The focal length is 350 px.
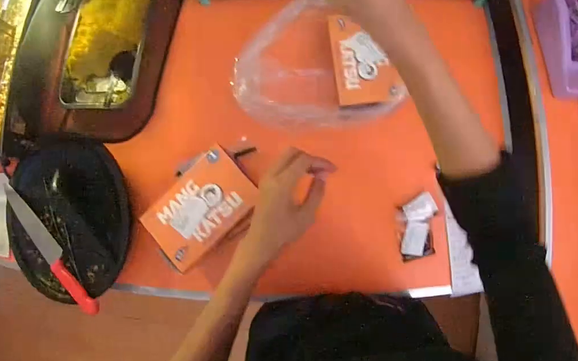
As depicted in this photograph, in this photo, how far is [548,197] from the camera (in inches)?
19.55

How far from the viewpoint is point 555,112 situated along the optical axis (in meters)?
0.491

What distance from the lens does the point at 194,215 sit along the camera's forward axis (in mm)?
507

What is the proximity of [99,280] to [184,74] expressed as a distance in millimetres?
436

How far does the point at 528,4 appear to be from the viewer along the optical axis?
0.500 meters

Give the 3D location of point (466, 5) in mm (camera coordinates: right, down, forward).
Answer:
(375, -366, 606)

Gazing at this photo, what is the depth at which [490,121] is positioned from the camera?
2.003 feet

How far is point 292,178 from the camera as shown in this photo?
412 mm

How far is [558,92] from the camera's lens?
0.483 m

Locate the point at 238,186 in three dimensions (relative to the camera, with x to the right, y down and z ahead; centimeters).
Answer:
(-7.2, 0.9, 50.3)

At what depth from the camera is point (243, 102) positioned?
59.1 centimetres

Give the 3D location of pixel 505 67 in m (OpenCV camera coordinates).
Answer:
(0.782, -0.398, 1.045)

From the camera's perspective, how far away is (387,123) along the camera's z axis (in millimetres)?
594
